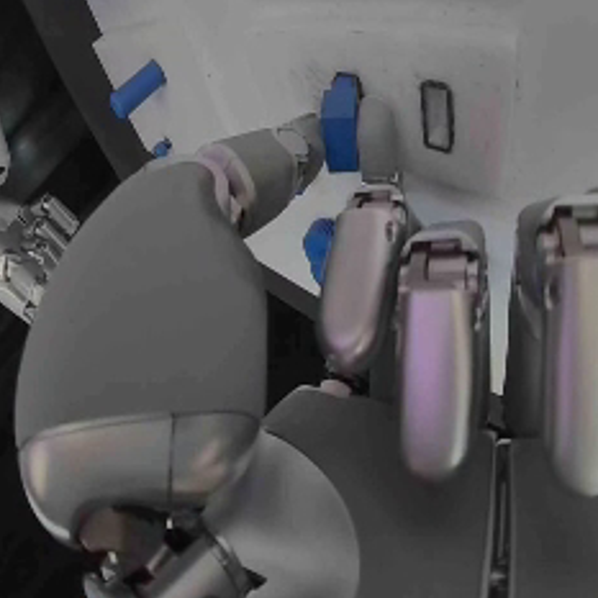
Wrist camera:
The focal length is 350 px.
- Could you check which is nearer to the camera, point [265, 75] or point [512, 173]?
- point [512, 173]
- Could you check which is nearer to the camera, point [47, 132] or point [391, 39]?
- point [391, 39]
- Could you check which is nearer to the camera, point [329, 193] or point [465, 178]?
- point [465, 178]
